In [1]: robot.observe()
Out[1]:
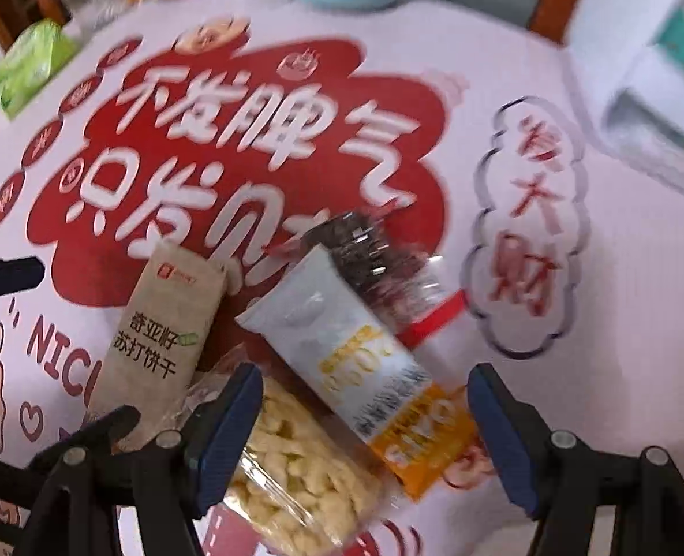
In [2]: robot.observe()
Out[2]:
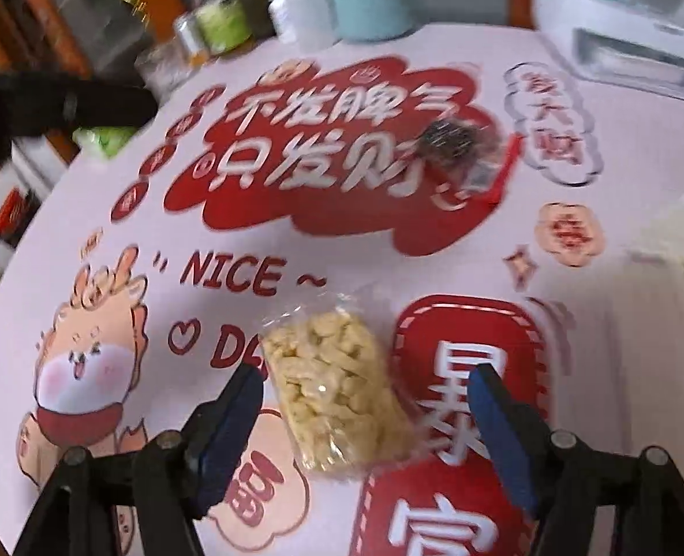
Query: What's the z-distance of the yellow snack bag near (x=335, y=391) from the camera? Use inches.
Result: 6.5 in.
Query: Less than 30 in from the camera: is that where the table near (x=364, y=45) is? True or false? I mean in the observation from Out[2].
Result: True.
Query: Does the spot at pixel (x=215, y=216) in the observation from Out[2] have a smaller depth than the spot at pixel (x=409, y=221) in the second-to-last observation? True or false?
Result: False.
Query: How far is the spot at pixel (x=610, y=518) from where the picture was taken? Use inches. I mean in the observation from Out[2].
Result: 4.4 in.
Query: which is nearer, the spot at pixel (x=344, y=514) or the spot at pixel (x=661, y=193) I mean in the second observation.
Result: The spot at pixel (x=344, y=514).
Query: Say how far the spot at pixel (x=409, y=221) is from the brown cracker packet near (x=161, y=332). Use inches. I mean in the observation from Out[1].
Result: 5.8 in.
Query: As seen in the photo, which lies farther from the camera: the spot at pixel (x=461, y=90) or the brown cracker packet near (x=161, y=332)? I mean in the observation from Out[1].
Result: The spot at pixel (x=461, y=90).
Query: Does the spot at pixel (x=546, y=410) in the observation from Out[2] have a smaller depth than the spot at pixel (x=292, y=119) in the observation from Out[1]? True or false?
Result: True.
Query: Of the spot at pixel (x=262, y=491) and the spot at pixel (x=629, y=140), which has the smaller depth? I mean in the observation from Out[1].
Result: The spot at pixel (x=262, y=491).
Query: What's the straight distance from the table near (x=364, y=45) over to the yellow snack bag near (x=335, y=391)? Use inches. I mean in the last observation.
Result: 17.8 in.
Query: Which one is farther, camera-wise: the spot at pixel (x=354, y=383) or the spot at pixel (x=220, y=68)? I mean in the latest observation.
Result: The spot at pixel (x=220, y=68).
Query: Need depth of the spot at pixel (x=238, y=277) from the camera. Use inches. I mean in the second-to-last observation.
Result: 7.4 in.
